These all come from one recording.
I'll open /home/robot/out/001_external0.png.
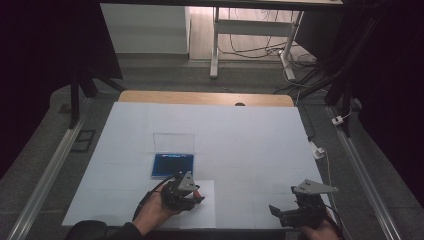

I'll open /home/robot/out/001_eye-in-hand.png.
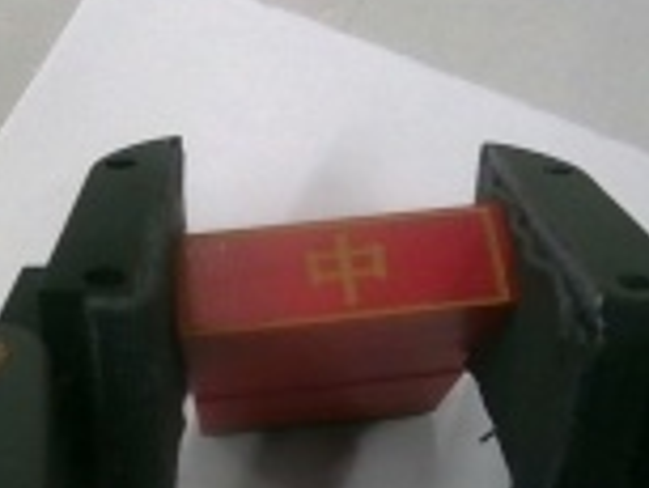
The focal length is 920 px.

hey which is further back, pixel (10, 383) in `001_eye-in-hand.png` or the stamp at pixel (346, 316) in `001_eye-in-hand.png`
stamp at pixel (346, 316) in `001_eye-in-hand.png`
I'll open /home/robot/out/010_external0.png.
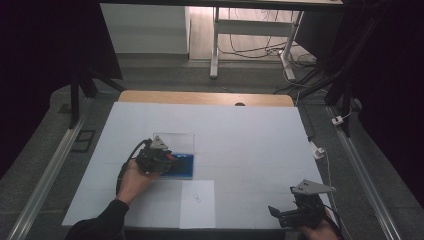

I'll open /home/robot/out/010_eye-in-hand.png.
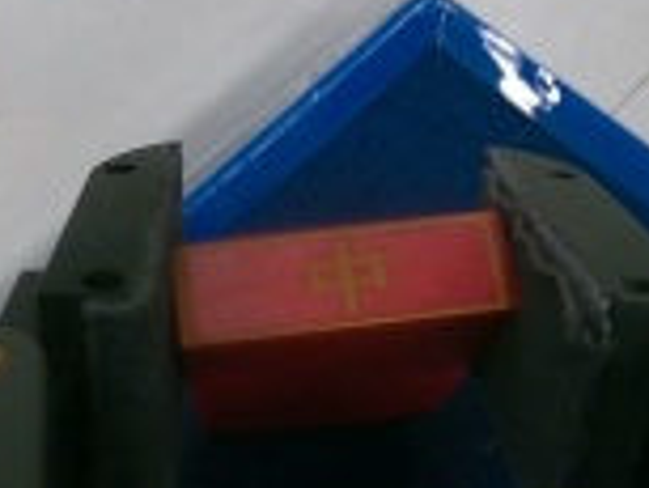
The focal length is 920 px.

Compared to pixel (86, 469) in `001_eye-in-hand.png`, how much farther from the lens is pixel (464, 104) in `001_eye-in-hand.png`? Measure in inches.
2.4
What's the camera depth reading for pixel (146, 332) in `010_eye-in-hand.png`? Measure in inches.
3.2
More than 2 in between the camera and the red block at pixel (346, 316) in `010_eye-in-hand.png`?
Yes.
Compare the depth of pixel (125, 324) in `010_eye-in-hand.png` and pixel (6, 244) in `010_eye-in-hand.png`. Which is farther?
pixel (6, 244) in `010_eye-in-hand.png`
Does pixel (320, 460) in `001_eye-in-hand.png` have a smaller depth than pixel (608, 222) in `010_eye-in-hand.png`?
No.
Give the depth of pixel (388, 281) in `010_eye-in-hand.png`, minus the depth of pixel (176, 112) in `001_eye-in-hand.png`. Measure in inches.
-1.6
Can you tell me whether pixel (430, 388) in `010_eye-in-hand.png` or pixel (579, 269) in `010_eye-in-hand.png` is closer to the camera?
pixel (579, 269) in `010_eye-in-hand.png`
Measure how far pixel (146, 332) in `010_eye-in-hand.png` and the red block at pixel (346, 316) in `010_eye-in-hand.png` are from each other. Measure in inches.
1.0
